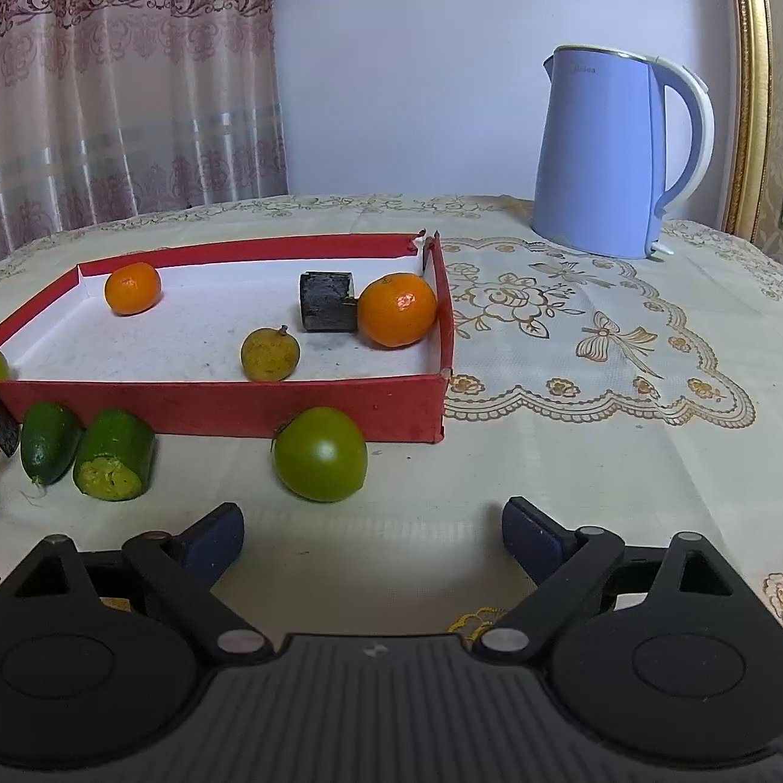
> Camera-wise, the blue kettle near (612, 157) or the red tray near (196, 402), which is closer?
The red tray.
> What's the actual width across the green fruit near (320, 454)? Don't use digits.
Thirty-six millimetres.
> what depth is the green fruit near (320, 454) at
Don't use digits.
One hundred fifty-seven millimetres.
